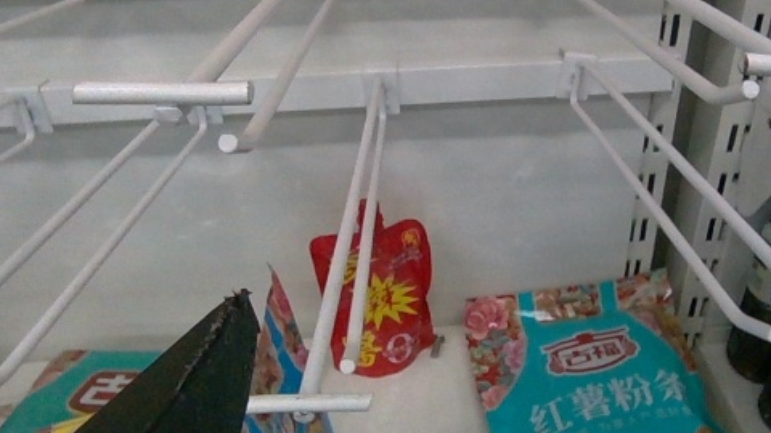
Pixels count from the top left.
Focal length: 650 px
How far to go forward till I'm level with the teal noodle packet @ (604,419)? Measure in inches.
9.7 in in the pointing direction.
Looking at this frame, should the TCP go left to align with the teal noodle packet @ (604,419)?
no
